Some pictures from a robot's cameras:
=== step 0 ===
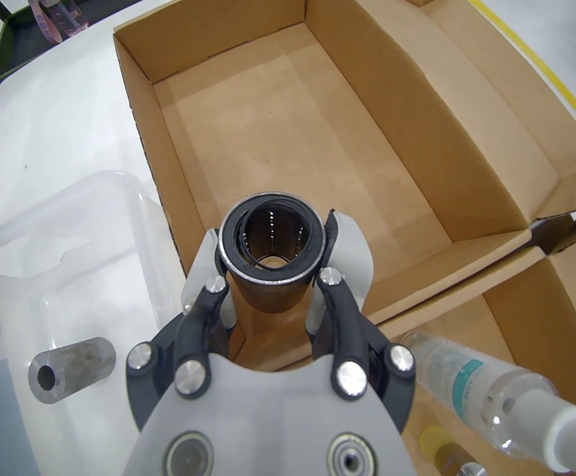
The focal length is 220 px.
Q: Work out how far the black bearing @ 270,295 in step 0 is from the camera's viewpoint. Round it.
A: 10 cm
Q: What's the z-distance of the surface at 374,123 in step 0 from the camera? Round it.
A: 21 cm
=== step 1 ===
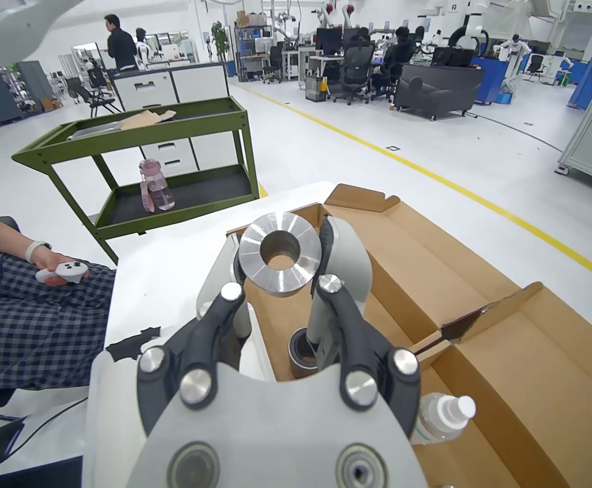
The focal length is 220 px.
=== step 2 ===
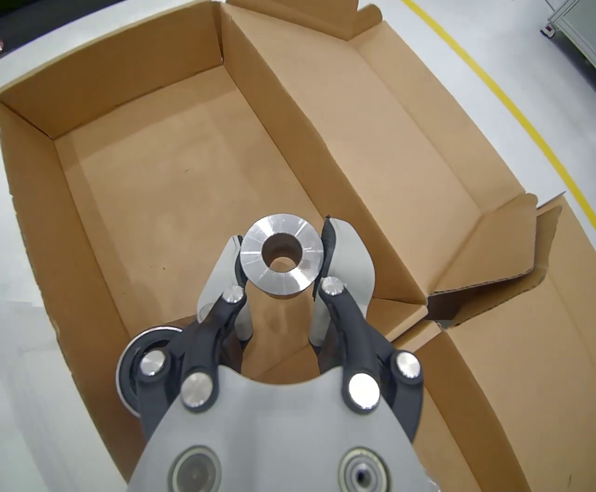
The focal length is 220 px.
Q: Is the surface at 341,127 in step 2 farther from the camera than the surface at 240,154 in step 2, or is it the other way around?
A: the surface at 240,154 in step 2
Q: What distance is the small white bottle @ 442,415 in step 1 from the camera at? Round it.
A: 17 cm
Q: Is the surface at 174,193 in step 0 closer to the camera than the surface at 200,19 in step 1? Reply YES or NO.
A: YES
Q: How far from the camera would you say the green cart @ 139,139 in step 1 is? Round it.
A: 67 cm
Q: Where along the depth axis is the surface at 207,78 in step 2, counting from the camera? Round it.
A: 24 cm
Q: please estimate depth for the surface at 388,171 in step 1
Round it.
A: 195 cm
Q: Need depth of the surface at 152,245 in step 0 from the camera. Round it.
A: 11 cm
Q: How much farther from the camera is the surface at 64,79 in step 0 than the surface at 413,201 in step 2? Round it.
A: 9 cm
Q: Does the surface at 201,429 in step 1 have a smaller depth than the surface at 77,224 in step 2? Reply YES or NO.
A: YES
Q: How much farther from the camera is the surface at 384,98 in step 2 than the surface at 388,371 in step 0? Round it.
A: 20 cm
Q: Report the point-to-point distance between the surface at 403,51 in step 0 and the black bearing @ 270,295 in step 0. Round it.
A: 21 cm
